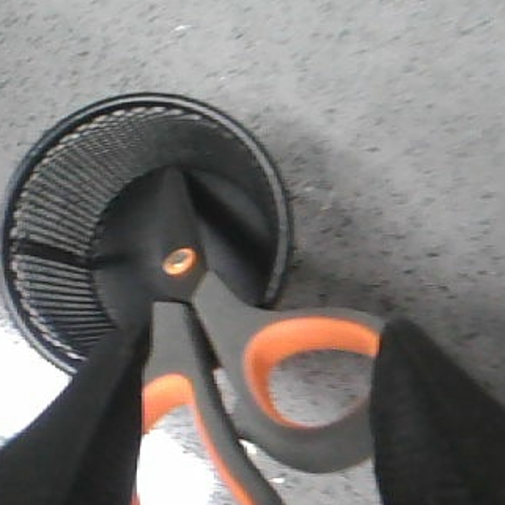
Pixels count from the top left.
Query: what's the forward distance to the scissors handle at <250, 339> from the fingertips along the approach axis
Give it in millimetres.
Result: 71 mm
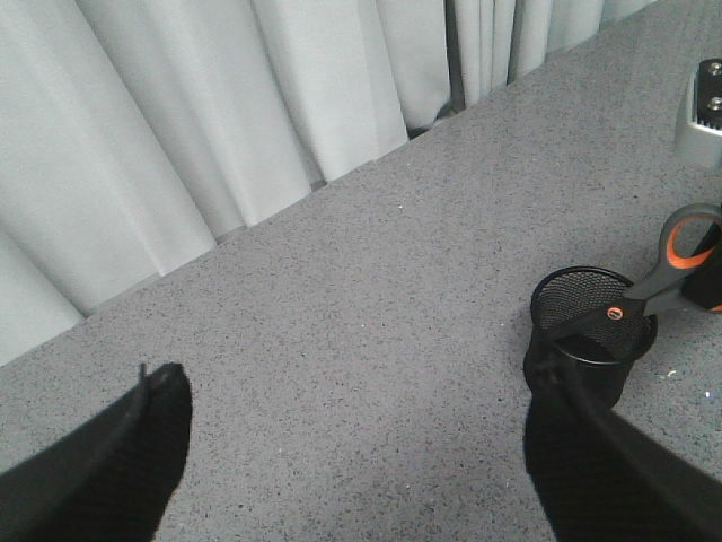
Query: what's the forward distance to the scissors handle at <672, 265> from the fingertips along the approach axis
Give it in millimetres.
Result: 248 mm
